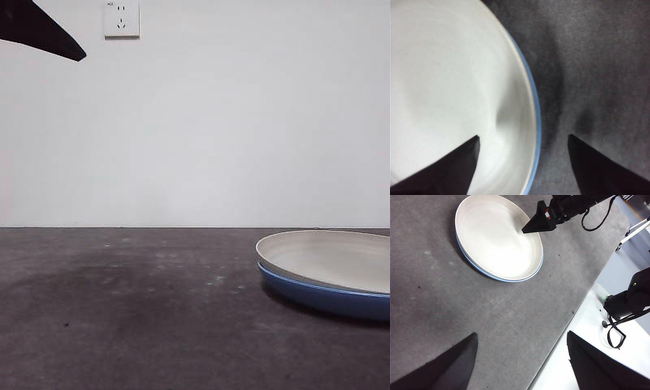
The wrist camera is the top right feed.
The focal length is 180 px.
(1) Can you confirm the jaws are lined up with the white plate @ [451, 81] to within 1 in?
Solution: No
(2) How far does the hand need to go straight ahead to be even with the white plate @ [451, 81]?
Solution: Approximately 5.5 cm
